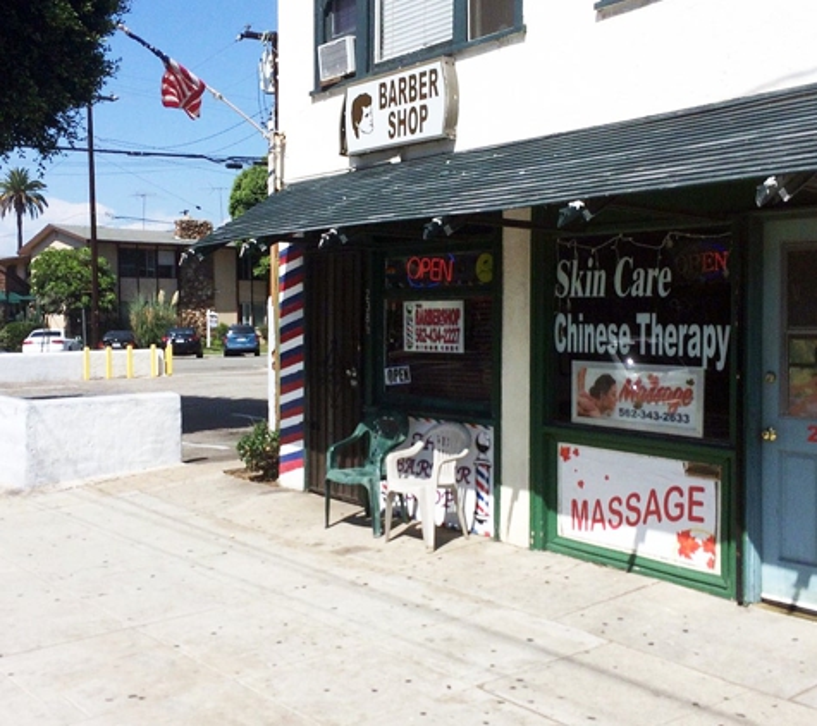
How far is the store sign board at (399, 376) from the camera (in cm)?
854.7
